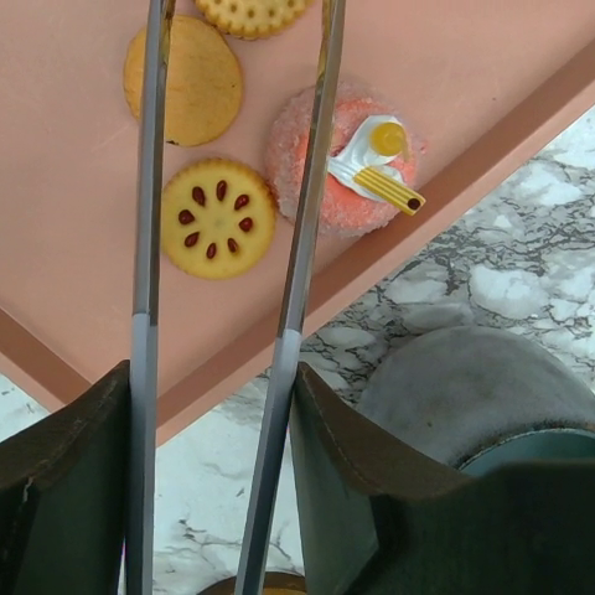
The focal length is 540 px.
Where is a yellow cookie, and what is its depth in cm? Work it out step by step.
Location: (218, 205)
Opposite edges: (218, 159), (218, 278)
Size in pixels = 278 - 159 = 119 px
Real size ≈ 4.4 cm
Depth = focal length · real size / size in pixels = 540 · 4.4 / 119 = 20.0 cm
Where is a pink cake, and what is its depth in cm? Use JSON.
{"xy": [353, 216], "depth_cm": 18.4}
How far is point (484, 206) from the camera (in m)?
0.23
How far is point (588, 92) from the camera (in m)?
0.18
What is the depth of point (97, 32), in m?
0.19
